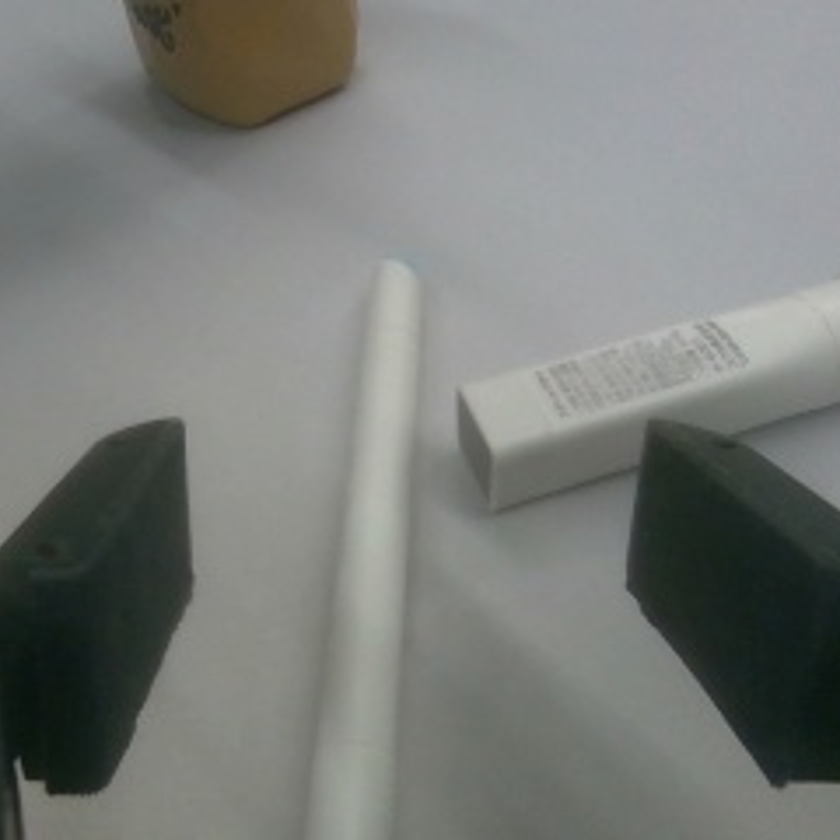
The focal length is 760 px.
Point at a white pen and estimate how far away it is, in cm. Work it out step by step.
Location: (376, 526)
Opposite edges: (341, 548), (408, 553)
Size in pixels = sqrt((408 - 341)^2 + (553 - 548)^2) = 67 px
Physical size ≈ 1.2 cm
Depth = focal length * physical size / size in pixels = 760 * 1.2 / 67 = 13.6 cm
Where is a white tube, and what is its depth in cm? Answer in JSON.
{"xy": [694, 390], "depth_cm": 14.1}
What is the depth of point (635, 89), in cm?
25.4
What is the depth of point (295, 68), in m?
0.249
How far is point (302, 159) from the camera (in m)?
0.243
